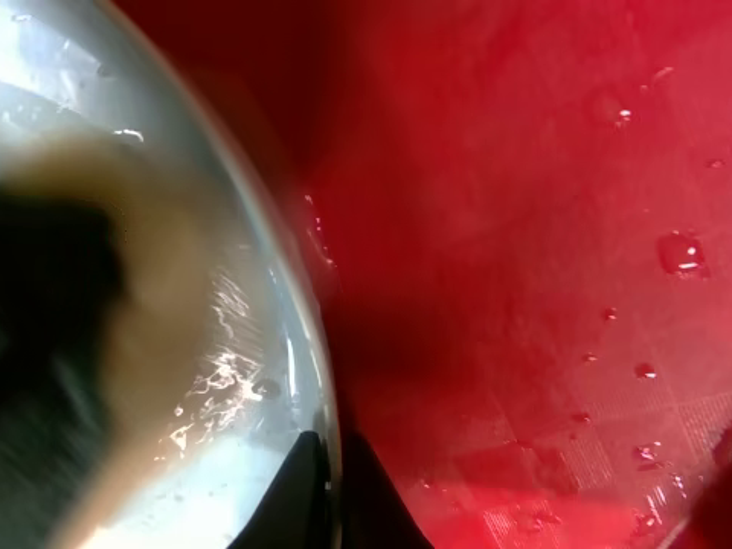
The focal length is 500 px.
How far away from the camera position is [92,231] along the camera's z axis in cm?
8.9

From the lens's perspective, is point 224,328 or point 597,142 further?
point 224,328

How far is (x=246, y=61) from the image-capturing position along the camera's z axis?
0.266ft

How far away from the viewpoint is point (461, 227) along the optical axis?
0.082 metres

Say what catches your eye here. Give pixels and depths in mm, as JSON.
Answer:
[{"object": "sponge", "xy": [147, 319], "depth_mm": 95}, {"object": "red tray floor", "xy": [581, 275], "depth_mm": 80}]

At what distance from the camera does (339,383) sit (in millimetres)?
96

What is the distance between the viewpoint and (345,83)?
7.9cm

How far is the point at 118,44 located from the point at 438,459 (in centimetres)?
9.6

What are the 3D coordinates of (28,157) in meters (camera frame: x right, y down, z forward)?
(-0.064, -0.022, 0.088)

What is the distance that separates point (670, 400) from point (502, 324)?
0.095 feet

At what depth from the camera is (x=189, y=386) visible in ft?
0.324

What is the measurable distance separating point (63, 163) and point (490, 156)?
0.251 ft

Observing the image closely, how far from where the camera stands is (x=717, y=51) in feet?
0.219

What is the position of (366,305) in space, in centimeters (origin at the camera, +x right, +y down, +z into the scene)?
(0.0, 0.6, 9.0)

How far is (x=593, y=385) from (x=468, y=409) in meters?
0.022

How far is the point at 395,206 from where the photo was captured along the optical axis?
0.273ft

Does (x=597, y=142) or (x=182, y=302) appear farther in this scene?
(x=182, y=302)
